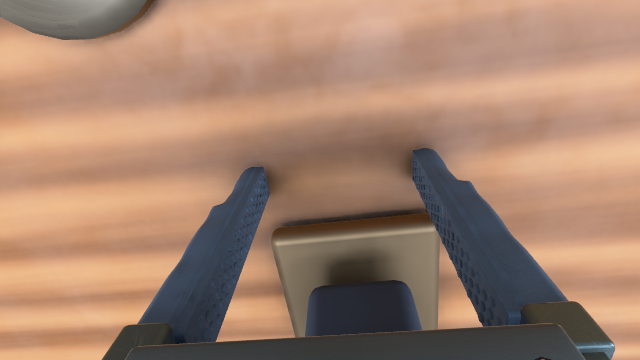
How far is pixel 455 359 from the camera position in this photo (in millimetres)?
53

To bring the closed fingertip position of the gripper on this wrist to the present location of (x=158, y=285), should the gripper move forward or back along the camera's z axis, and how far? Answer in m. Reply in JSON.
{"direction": "forward", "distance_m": 0.042}

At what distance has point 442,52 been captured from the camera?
0.140 m

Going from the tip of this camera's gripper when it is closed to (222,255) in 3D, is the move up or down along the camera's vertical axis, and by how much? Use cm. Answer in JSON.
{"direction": "down", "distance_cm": 2.9}

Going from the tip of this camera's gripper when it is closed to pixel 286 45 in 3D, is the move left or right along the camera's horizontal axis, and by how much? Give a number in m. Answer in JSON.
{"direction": "left", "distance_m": 0.024}

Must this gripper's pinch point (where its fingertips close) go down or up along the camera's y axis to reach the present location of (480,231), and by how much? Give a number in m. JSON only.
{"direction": "down", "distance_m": 0.019}

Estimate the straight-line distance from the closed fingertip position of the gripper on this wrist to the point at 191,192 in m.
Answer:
0.081

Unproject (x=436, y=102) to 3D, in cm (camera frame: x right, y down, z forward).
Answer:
(5.4, -3.6, 15.0)

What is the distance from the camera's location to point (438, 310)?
0.686ft

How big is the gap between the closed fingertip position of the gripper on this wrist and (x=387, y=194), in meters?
0.029

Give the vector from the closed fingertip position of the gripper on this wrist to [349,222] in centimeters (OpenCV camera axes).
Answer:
(0.6, 2.6, 0.5)

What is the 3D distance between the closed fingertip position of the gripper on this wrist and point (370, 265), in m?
0.053

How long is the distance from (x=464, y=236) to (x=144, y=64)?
15.0 cm

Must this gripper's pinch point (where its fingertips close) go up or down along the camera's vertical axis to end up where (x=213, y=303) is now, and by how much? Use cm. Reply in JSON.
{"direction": "down", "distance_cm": 4.1}

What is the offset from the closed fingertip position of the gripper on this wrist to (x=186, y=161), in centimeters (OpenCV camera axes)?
(-7.9, -0.6, 0.1)

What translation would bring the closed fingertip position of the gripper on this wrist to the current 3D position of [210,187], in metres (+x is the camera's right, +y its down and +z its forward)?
(-0.069, 0.008, 0.007)

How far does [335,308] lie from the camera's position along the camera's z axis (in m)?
0.142

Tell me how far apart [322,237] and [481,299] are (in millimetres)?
92

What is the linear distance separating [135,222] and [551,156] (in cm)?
22.6

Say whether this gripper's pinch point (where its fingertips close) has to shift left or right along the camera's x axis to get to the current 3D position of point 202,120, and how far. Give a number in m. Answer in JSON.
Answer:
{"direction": "left", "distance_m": 0.067}
